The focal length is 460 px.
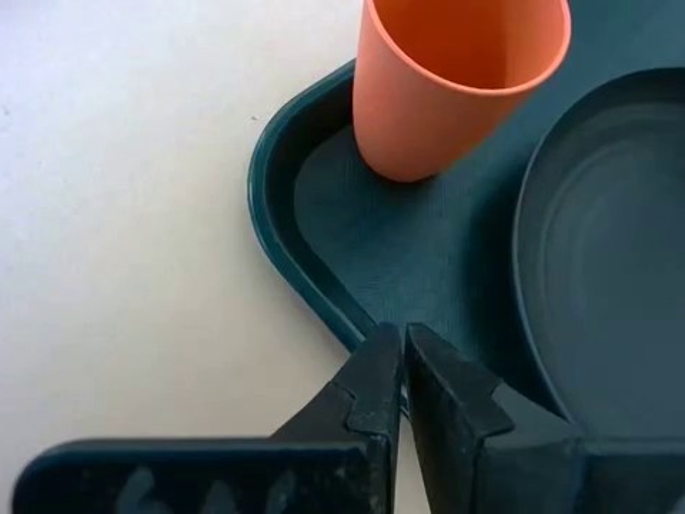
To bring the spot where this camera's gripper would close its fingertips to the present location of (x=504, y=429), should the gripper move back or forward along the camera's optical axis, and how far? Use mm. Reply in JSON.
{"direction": "back", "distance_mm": 51}

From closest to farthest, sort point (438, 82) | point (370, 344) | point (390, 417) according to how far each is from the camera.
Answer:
point (390, 417), point (370, 344), point (438, 82)

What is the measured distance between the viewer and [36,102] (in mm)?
260

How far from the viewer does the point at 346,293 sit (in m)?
0.24

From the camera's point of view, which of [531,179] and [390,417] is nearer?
[390,417]

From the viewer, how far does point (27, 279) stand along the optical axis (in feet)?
0.76

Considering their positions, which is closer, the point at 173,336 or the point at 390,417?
the point at 390,417

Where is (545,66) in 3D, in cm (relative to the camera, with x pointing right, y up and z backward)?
(7.8, 7.3, -17.4)

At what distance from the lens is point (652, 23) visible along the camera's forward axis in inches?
12.93

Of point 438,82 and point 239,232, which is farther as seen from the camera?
point 239,232

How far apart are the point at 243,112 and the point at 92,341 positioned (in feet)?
0.49

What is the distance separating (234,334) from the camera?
0.24m

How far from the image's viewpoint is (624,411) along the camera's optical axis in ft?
0.81

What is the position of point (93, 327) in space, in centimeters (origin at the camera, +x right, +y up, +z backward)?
(-12.2, -3.5, -22.9)

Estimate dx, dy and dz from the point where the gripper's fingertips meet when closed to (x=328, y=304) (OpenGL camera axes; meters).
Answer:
(-0.021, -0.003, -0.112)

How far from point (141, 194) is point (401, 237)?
0.468ft

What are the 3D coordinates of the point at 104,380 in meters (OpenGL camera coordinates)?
(-0.113, -0.059, -0.223)

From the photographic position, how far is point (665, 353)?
0.868 feet

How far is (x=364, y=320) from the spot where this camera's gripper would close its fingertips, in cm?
12.4

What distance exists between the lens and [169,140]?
0.27 metres

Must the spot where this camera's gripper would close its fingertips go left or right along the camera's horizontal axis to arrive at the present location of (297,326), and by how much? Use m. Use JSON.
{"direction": "left", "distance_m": 0.038}

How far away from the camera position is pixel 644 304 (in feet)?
0.89

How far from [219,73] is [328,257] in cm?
13.5

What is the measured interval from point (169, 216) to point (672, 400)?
0.994ft

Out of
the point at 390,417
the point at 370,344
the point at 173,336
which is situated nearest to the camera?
the point at 390,417

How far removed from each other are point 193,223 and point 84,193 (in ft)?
0.19

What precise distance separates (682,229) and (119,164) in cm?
34.1
